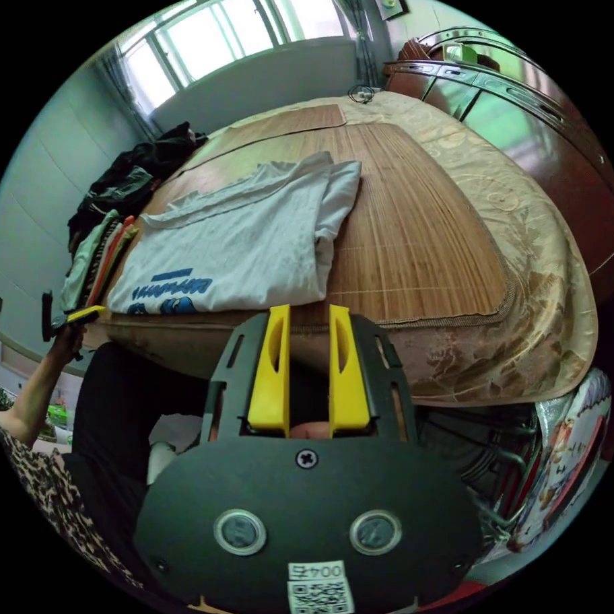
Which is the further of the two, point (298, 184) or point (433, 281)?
point (298, 184)

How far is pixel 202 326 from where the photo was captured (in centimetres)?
24.6

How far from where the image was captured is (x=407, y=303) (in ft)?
0.613

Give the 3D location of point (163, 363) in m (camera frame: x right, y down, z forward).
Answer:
(-0.326, 0.124, 0.342)

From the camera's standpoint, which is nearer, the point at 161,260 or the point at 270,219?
the point at 270,219

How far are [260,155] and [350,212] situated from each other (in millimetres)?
456

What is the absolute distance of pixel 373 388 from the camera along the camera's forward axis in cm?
6.8

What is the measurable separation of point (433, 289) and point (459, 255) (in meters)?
0.073

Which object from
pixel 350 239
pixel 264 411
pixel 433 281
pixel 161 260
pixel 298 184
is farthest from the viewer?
pixel 161 260

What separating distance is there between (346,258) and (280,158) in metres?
0.429

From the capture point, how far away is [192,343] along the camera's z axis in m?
0.265

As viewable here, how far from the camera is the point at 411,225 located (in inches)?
9.15

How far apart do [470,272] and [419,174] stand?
0.253m

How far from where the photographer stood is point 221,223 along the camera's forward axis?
1.122ft

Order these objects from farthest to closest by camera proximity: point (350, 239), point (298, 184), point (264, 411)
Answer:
point (298, 184) → point (350, 239) → point (264, 411)

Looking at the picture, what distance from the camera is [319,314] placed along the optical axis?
212 mm

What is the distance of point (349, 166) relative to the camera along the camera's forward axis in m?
0.299

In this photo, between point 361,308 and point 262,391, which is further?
point 361,308

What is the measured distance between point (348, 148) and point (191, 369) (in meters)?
0.647

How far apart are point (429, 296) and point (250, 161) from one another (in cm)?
62.1

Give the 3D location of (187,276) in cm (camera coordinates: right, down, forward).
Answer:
(-21.2, -5.6, 29.4)

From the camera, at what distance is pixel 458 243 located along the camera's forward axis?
0.200 m

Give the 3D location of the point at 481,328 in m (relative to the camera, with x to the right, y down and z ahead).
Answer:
(0.195, 0.021, 0.154)
